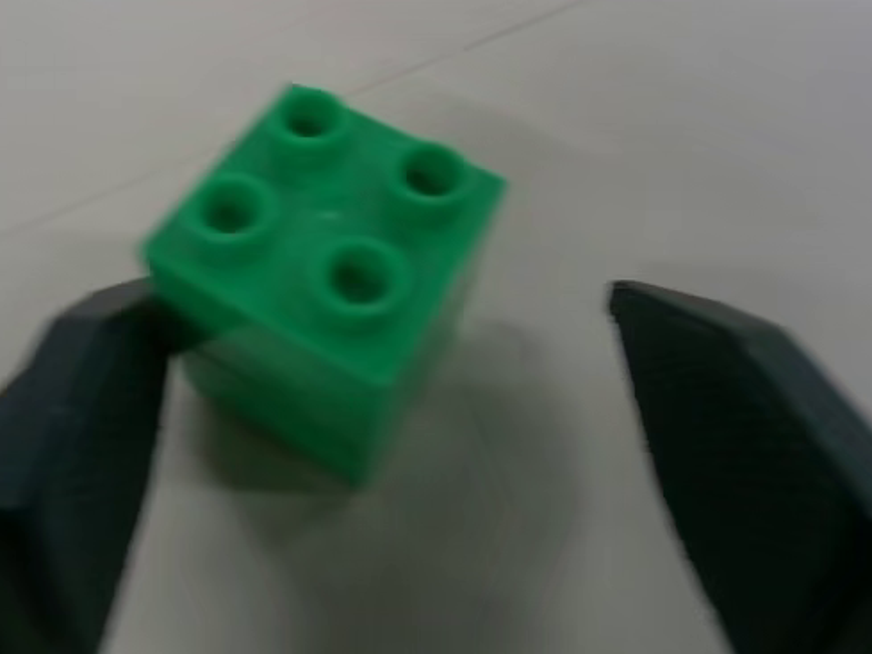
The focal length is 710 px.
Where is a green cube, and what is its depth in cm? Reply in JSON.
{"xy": [320, 255], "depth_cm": 7.9}
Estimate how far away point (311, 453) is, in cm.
9.8
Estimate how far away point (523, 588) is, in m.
0.091
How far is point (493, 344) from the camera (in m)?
0.108
